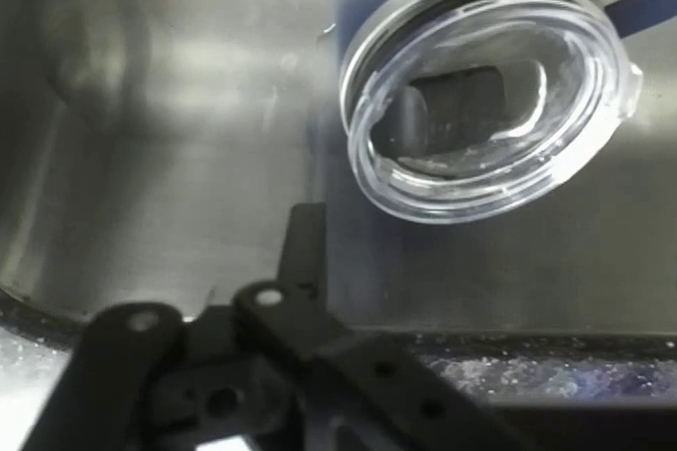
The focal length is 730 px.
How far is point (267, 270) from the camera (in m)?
0.29
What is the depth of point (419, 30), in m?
0.21
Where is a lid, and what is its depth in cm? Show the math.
Pixel: (498, 97)
Opposite edges: (358, 182), (614, 31)
Size in the image = √((614 - 358)² + (182 - 31)²) = 297 px
Real size ≈ 9.0 cm
Distance from the camera = focal length · real size / size in the image = 730 · 9.0 / 297 = 22.1 cm
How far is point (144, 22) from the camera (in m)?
0.31
